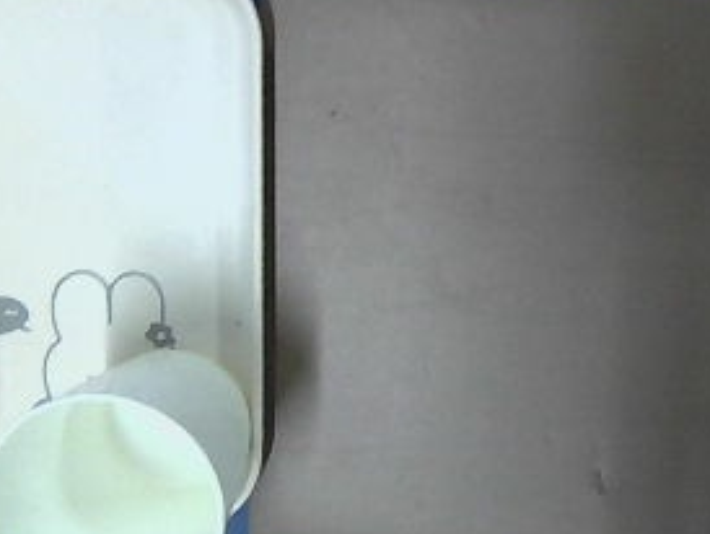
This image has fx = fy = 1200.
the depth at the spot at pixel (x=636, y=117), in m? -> 0.421 metres
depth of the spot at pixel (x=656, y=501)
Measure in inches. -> 17.9 inches
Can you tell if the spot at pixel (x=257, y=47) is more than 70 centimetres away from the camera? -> no
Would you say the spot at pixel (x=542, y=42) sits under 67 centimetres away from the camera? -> yes
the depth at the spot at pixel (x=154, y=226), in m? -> 0.456 metres
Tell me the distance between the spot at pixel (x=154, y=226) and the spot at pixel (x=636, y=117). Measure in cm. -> 18.1 centimetres
